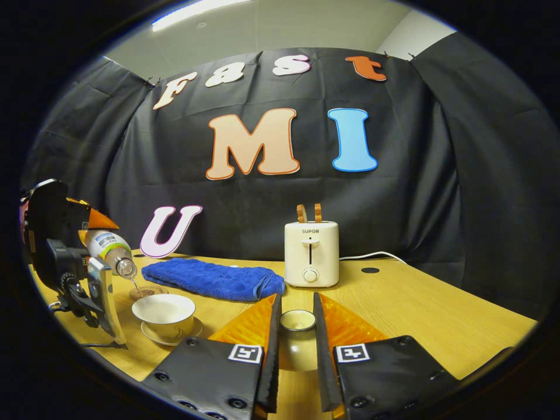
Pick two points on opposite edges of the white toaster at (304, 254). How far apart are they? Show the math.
Actual size ≈ 12.7 cm
Edges: (284, 254), (338, 254)
Apparent size = 338 - 284 = 54 px
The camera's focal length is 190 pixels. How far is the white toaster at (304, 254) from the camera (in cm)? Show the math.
Depth = focal length · actual size / apparent size = 190 · 12.7 / 54 = 44.7 cm
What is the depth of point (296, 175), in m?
0.69
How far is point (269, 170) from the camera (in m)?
0.69
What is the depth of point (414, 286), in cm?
35.1
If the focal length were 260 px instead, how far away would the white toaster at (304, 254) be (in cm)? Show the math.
Depth = focal length · actual size / apparent size = 260 · 12.7 / 54 = 61.1 cm
